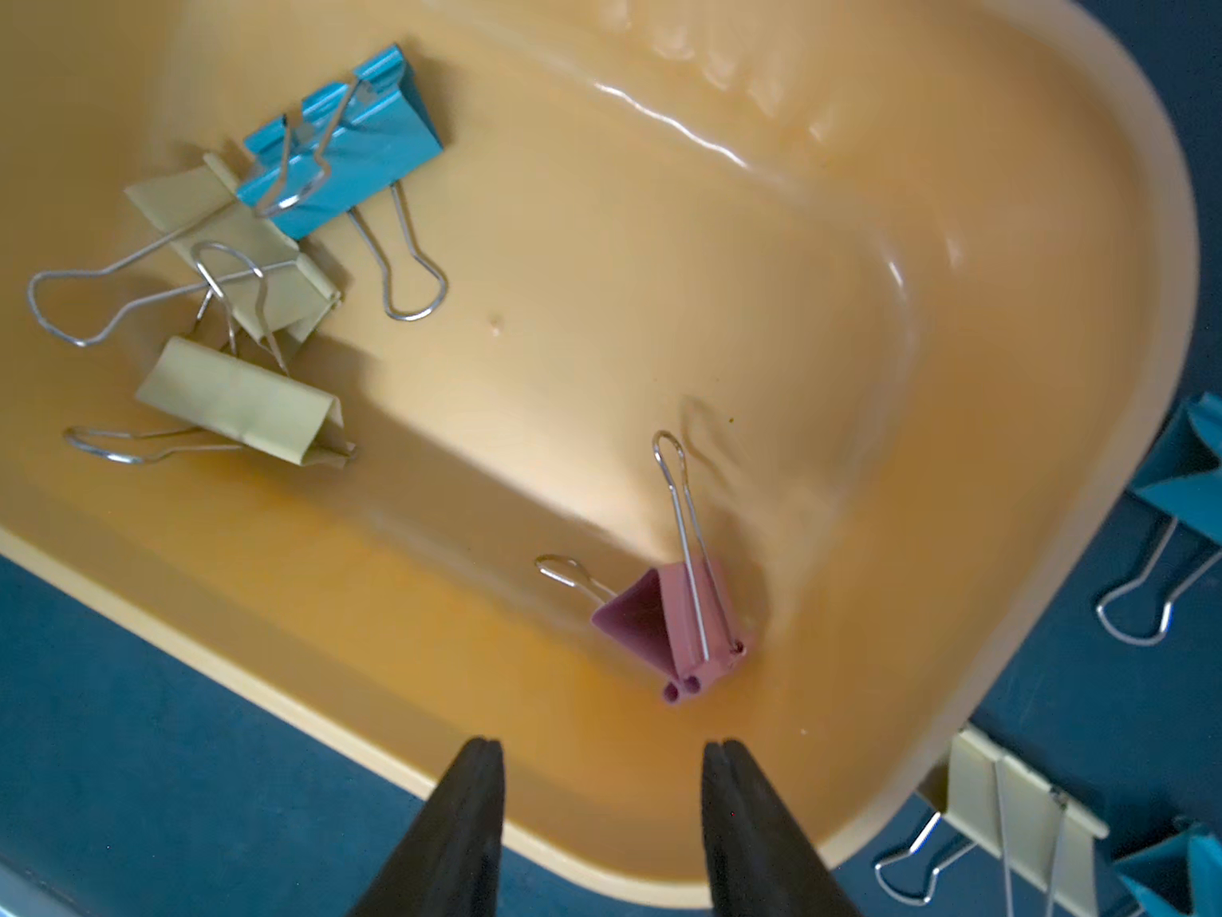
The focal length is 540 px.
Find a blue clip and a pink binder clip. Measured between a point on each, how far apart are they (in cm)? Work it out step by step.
Blue clip: at (364, 121), depth ≈ 13.9 cm
Pink binder clip: at (667, 620), depth ≈ 14.2 cm
Offset in the image plane ≈ 14.5 cm
Depth offset = 14.2 − 13.9 = 0.3 cm
Total distance = √(offset in the image plane² + depth offset²) = √(14.5² + 0.3²) = 14.5 cm
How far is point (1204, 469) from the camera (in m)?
0.14
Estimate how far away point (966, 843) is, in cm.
17.1
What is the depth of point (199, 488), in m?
0.15
